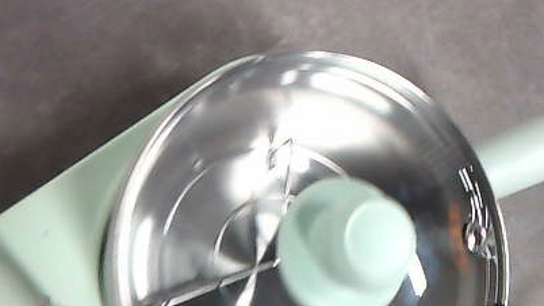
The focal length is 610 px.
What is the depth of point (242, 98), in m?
0.238
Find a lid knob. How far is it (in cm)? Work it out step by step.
Position in the image: (349, 257)
Endpoints: (287, 212), (398, 291)
Size in pixels = √((398 − 287)² + (291 − 212)²) = 136 px
Real size ≈ 4.5 cm
Depth = focal length × real size ÷ size in pixels = 610 × 4.5 ÷ 136 = 20.2 cm
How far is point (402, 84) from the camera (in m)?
0.250
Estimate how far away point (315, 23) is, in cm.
41.3
